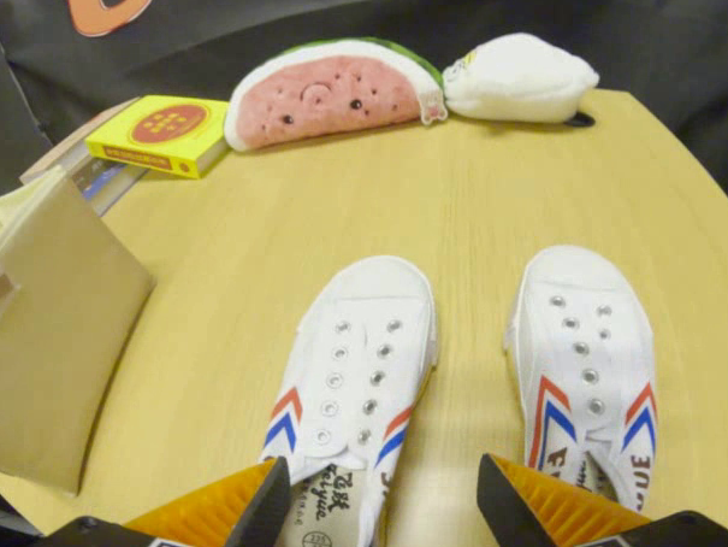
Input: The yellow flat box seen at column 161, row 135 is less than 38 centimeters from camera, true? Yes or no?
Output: No
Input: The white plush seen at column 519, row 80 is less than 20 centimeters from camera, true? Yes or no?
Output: No
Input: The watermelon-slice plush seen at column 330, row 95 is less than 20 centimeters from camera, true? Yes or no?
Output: No
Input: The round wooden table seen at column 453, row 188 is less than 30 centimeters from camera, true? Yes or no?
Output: No
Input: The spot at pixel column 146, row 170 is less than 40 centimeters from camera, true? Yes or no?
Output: No
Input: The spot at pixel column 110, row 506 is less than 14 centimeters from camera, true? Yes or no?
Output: No
